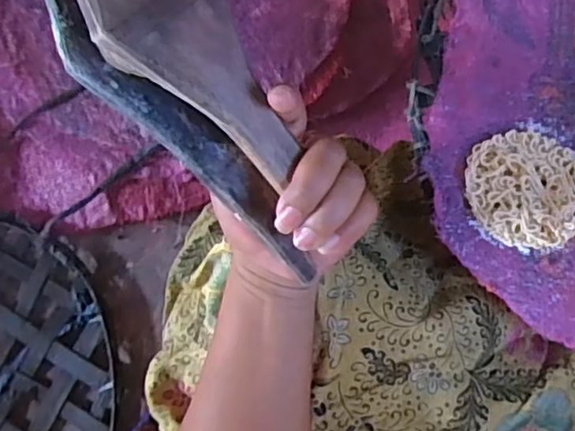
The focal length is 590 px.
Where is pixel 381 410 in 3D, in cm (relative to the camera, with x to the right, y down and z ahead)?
(6.0, 11.9, 37.0)

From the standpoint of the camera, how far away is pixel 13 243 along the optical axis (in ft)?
2.073

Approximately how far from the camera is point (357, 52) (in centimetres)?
59.6

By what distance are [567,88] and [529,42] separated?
42 mm

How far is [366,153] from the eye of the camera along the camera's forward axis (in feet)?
1.603

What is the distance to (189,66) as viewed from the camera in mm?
267

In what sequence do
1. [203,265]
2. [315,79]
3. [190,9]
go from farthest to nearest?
[315,79], [203,265], [190,9]

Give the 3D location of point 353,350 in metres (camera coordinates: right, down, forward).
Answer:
(0.044, 0.082, 0.370)

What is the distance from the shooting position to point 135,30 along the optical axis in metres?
0.254

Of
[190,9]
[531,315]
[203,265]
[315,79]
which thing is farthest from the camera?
[315,79]

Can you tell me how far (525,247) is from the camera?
0.354 m

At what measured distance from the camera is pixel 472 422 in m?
0.367

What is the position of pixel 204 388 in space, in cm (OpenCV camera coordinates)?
(-4.4, 9.8, 36.4)

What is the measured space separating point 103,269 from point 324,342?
32.3 centimetres

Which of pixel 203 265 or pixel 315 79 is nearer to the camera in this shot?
pixel 203 265

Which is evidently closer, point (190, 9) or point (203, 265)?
point (190, 9)

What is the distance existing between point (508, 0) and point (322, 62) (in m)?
0.229

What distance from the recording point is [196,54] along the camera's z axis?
0.878 feet

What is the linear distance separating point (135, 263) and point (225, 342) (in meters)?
0.284

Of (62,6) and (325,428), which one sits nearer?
(62,6)

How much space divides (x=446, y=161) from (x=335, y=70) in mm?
249

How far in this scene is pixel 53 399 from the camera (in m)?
0.603

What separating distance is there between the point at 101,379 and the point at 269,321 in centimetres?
29.9
